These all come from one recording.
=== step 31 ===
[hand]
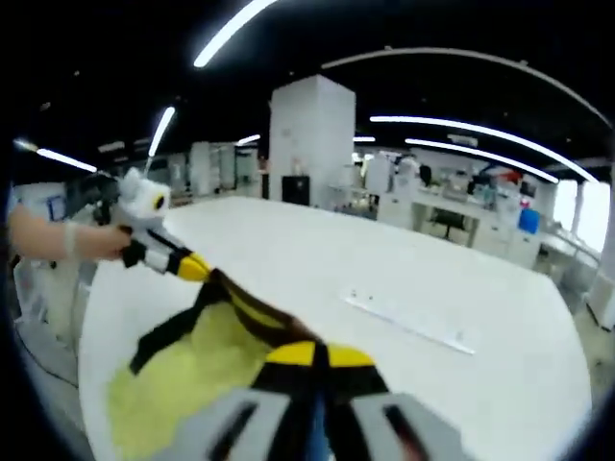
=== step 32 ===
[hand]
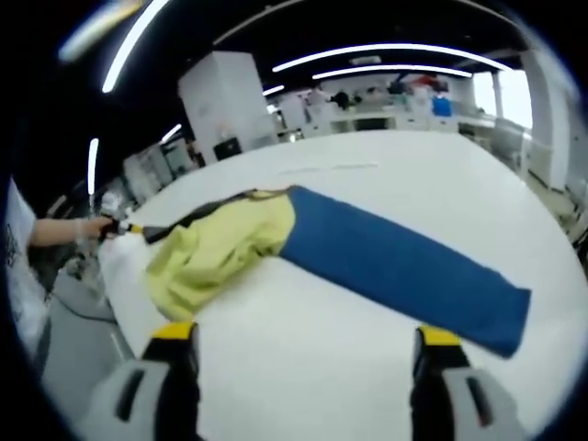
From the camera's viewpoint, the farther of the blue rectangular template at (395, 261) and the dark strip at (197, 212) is the dark strip.
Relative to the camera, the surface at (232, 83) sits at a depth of 2.12 m.
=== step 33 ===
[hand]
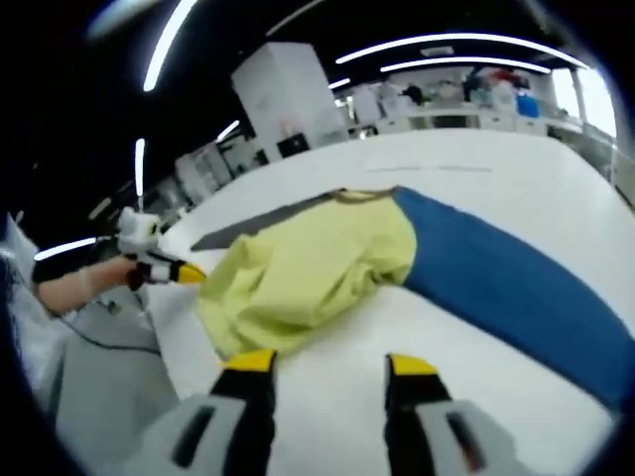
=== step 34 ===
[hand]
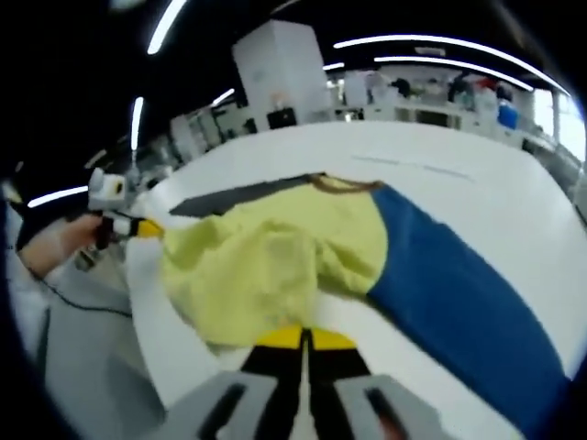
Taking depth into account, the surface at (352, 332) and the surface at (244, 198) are 0.34 m apart.
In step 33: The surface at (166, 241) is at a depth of 0.89 m.
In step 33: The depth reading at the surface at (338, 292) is 0.17 m.
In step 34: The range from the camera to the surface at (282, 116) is 2.26 m.
